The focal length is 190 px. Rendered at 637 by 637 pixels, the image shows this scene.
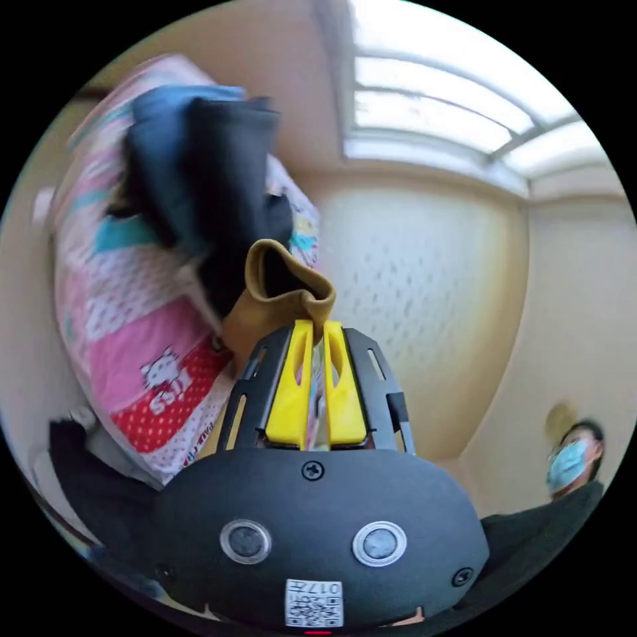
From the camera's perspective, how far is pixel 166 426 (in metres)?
0.249

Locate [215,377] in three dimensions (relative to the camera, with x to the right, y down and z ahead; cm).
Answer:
(-27.5, 13.7, 42.8)

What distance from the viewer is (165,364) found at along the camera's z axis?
28.2 cm

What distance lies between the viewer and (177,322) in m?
0.319

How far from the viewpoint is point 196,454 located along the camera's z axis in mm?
309

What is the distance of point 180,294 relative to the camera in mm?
324

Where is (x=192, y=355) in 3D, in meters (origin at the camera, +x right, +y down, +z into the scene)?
(-0.290, 0.069, 0.357)

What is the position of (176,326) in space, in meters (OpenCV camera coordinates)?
(-0.299, 0.003, 0.316)

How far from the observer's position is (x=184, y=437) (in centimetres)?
28.6

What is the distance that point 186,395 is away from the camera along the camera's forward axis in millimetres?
319

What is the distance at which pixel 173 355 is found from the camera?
304 millimetres

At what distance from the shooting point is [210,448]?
0.357 meters
